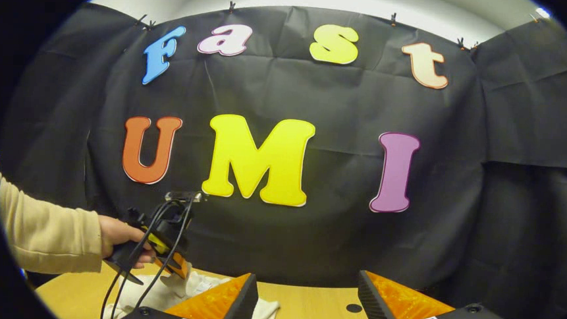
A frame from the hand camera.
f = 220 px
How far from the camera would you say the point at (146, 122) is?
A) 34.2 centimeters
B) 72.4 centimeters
B

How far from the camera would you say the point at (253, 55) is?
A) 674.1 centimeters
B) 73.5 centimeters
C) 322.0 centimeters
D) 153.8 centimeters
B

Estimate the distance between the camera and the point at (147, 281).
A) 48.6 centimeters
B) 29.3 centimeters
A

